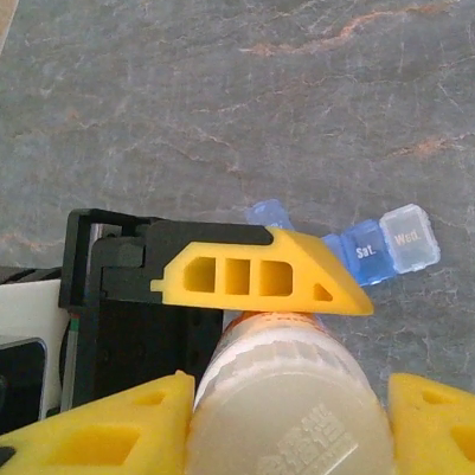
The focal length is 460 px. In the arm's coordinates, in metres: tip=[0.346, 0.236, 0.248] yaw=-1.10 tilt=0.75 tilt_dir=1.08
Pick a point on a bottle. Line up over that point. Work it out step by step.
Bottle: pixel (283, 416)
Where the gripper would land: (295, 396)
Error right in the picture ≈ 0.002 m
Error up in the picture ≈ -0.002 m
Picture right, in the arm's axes = (cos(yaw), sin(yaw)) = (cos(-1.10), sin(-1.10)) = (0.454, -0.891)
Picture up, in the arm's axes = (-sin(yaw), cos(yaw)) = (0.891, 0.454)
Move = error right × picture right + error up × picture up = 0.002 × (0.454, -0.891) + (-0.002) × (0.891, 0.454) = (-0.001, -0.003) m
Target = tip + move = (0.346, 0.236) + (-0.001, -0.003) = (0.345, 0.233) m
Length of the move = √((-0.001)² + (-0.003)²) = 0.003 m
Lined up to begin with (within 0.02 m)? 0.003 < 0.02, so yes
